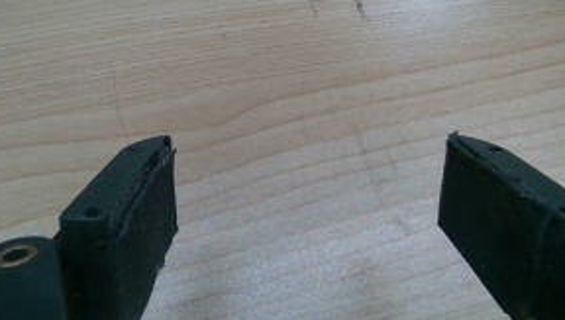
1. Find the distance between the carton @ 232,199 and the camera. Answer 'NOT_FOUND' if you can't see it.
NOT_FOUND
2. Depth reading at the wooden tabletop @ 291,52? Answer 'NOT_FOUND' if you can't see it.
approx. 18.4 centimeters
